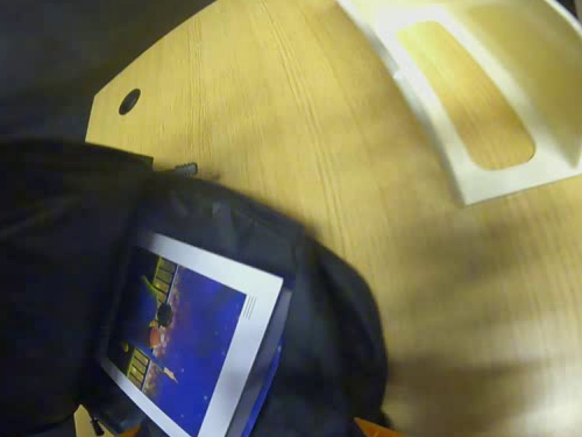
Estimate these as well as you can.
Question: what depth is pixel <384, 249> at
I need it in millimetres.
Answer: 252 millimetres

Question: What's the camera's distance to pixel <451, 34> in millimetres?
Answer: 268 millimetres

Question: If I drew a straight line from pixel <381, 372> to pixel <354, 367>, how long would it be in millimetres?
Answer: 20 millimetres

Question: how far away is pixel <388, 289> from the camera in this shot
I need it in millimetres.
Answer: 241 millimetres

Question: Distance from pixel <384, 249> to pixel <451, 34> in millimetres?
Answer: 226 millimetres

